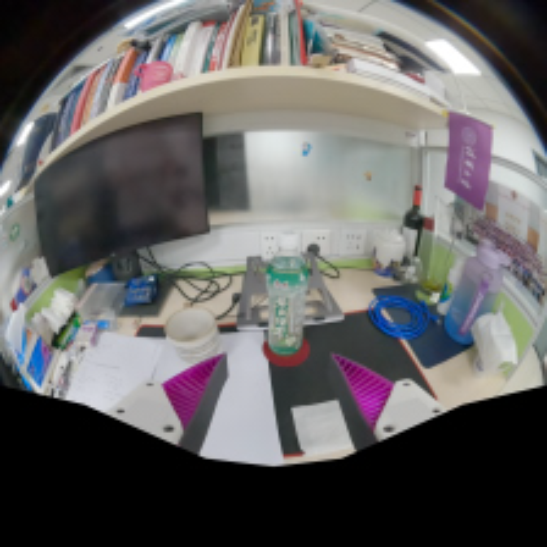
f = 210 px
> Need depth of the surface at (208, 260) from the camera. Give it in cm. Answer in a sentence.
It's roughly 61.1 cm from the lens.
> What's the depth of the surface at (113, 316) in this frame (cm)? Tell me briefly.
Roughly 41.3 cm.
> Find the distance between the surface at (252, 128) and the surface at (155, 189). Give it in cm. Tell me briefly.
approx 29.0 cm
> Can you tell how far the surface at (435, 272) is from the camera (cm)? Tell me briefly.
Looks like 45.1 cm.
